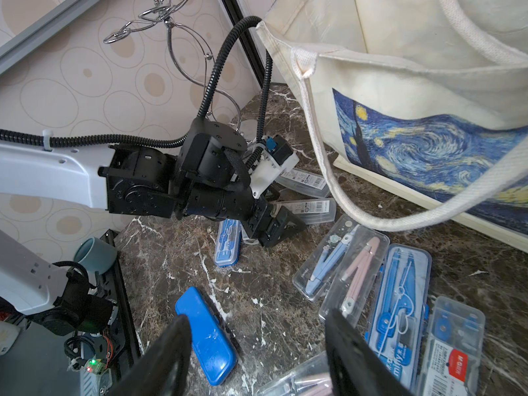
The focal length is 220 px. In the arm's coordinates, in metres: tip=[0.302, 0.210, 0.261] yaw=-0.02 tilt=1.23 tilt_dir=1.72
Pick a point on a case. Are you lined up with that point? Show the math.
Case: at (450, 369)
Going straight down, the gripper lands at: (344, 378)
Offset right in the picture ≈ 0.105 m
Offset up in the picture ≈ 0.003 m
Picture right, in the arm's axes = (cos(yaw), sin(yaw)) = (cos(-0.02), sin(-0.02)) = (1.000, -0.020)
Picture up, in the arm's axes = (-sin(yaw), cos(yaw)) = (0.020, 1.000)
Move = offset right × picture right + offset up × picture up = 0.105 × (1.000, -0.020) + 0.003 × (0.020, 1.000) = (0.105, 0.001) m
Target = tip + move = (0.302, 0.210) + (0.105, 0.001) = (0.407, 0.211) m
Length of the move = √(0.105² + 0.001²) = 0.105 m
Lined up (within 0.02 m)? 0.105 ≥ 0.02, so no
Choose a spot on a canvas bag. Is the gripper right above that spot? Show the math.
Canvas bag: at (480, 88)
Going straight down, the gripper lands at: (344, 378)
Offset right in the picture ≈ 0.144 m
Offset up in the picture ≈ 0.115 m
Picture right, in the arm's axes = (cos(yaw), sin(yaw)) = (cos(-0.02), sin(-0.02)) = (1.000, -0.020)
Picture up, in the arm's axes = (-sin(yaw), cos(yaw)) = (0.020, 1.000)
Move = offset right × picture right + offset up × picture up = 0.144 × (1.000, -0.020) + 0.115 × (0.020, 1.000) = (0.146, 0.112) m
Target = tip + move = (0.302, 0.210) + (0.146, 0.112) = (0.448, 0.322) m
Length of the move = √(0.146² + 0.112²) = 0.184 m
Lined up (within 0.02 m)? 0.184 ≥ 0.02, so no
